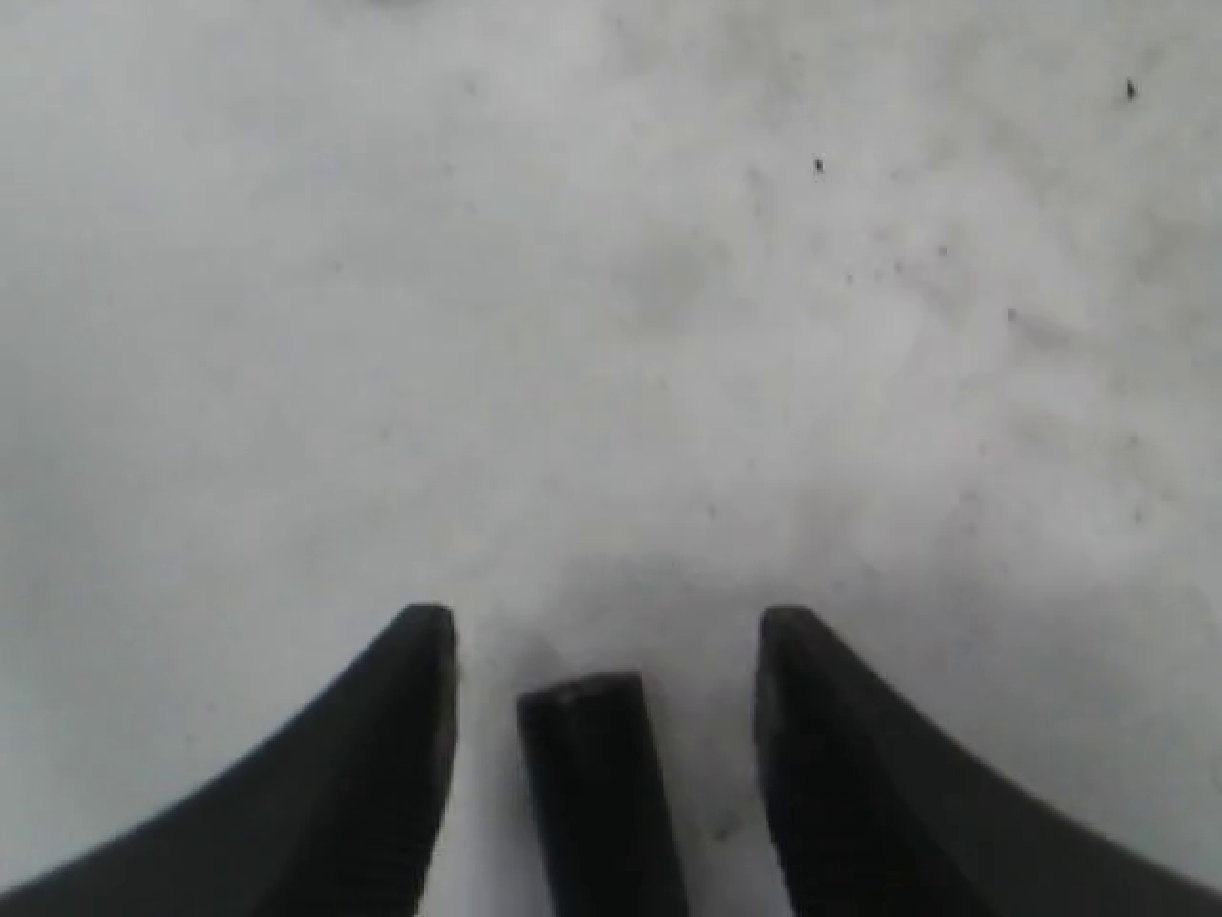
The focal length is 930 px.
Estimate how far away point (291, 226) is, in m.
0.163
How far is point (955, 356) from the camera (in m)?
0.143
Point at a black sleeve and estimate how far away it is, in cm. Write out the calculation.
Position in the image: (602, 793)
Endpoints: (533, 817), (664, 790)
Apparent size = sqrt((664 - 533)^2 + (817 - 790)^2) = 134 px
Physical size: about 1.9 cm
Depth = focal length * physical size / apparent size = 930 * 1.9 / 134 = 13.2 cm
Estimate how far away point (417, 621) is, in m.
0.108
